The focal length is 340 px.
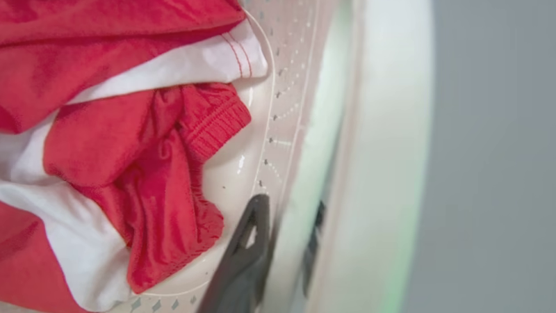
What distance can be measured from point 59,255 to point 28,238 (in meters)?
0.019

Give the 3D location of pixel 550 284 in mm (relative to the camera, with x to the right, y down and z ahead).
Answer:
(309, 144, 366)

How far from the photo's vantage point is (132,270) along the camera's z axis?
0.190 metres

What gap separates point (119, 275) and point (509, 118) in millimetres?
426

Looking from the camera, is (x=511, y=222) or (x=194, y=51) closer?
(x=194, y=51)

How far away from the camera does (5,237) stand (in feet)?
0.557

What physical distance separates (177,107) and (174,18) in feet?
0.156

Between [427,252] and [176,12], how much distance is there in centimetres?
33.4

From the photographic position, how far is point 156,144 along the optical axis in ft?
0.646

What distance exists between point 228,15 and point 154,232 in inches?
5.20

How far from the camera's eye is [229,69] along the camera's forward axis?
211 millimetres

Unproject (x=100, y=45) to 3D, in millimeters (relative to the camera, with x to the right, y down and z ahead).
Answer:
(-93, -58, 181)

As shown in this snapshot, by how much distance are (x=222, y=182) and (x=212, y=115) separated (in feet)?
0.153

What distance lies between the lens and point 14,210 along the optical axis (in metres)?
0.171

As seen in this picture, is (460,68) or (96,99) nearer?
(96,99)

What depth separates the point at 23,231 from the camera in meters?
0.176

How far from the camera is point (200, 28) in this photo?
0.194 m

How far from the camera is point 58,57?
17.2 centimetres

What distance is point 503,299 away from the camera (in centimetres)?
36.2

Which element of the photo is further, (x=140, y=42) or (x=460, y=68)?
(x=460, y=68)

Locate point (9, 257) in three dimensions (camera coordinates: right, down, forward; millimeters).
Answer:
(-143, 53, 173)
